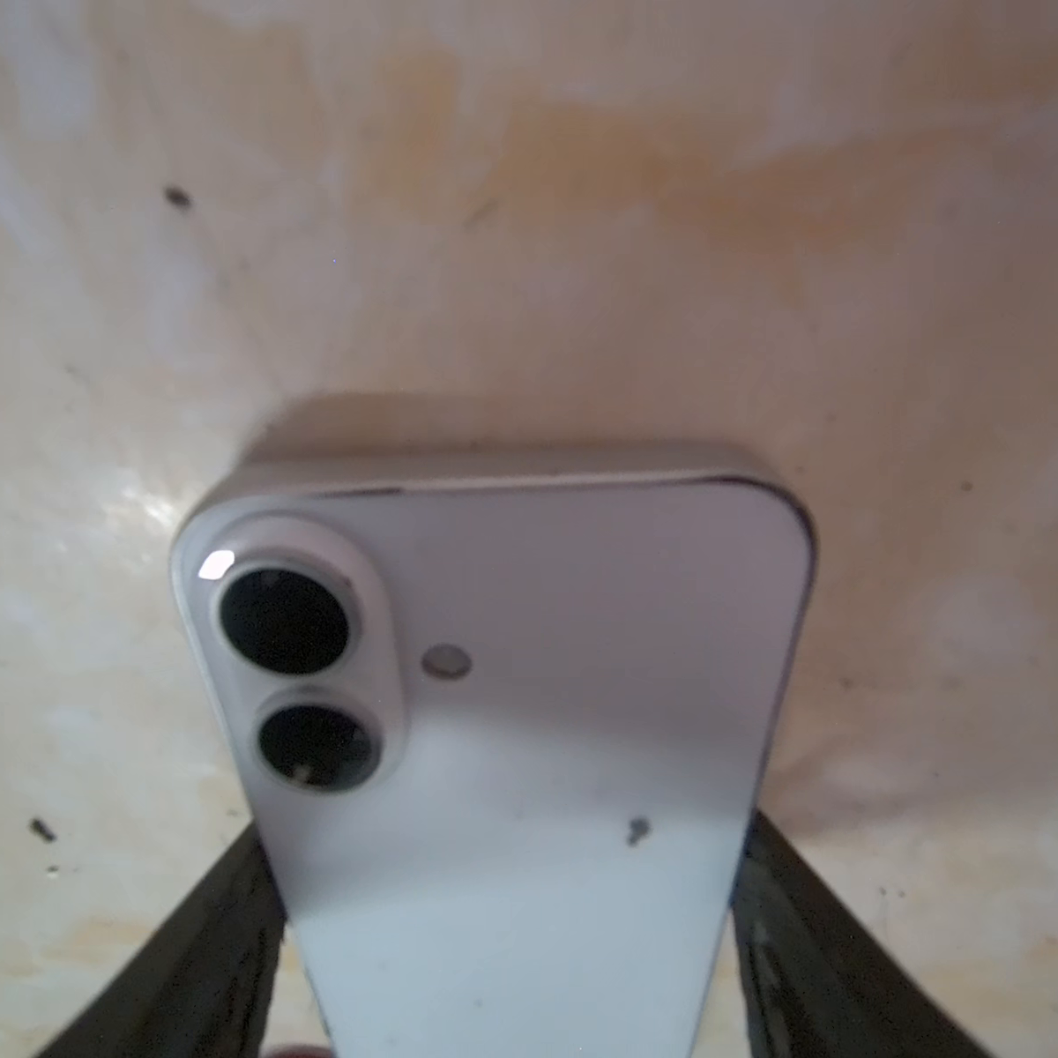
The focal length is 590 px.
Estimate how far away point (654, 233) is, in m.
0.06
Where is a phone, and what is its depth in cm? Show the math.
Location: (493, 641)
Edge pixels: (234, 754), (767, 749)
Apparent span = √((767 - 234)² + (754 - 749)²) = 533 px
Physical span ≈ 6.7 cm
Distance from the camera = focal length · physical span / apparent span = 590 · 6.7 / 533 = 7.4 cm
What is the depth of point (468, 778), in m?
0.08
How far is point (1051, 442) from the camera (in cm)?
6.3
